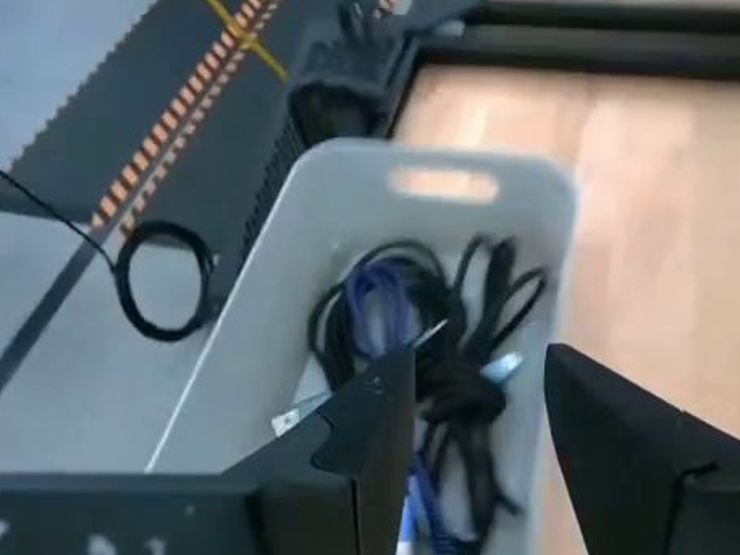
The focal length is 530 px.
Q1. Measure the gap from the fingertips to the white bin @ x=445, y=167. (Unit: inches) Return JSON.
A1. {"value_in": 7}

